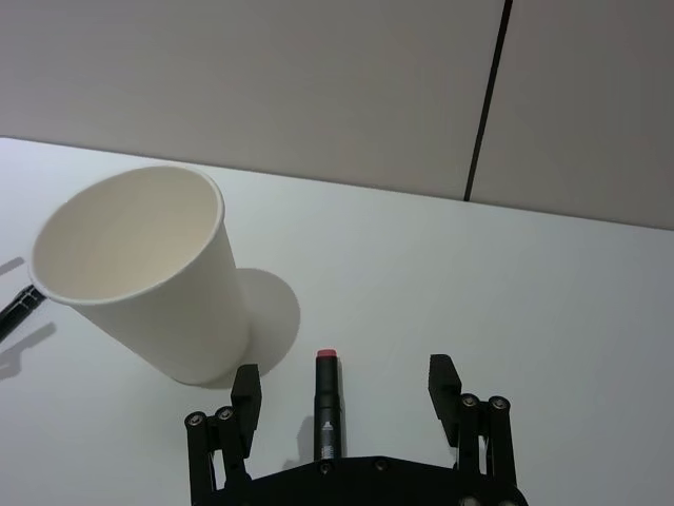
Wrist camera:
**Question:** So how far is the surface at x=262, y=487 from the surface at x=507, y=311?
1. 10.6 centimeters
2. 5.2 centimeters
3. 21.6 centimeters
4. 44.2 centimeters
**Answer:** 3. 21.6 centimeters

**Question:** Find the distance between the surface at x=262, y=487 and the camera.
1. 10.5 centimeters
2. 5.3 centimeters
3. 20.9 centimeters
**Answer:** 1. 10.5 centimeters

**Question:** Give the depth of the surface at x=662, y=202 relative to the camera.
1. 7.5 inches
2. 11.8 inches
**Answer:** 2. 11.8 inches

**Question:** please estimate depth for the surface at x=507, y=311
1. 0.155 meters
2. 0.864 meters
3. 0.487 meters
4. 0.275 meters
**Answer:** 4. 0.275 meters

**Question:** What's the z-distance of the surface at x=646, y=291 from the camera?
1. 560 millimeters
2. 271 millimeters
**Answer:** 2. 271 millimeters

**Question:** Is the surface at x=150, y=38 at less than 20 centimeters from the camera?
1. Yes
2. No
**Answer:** 2. No

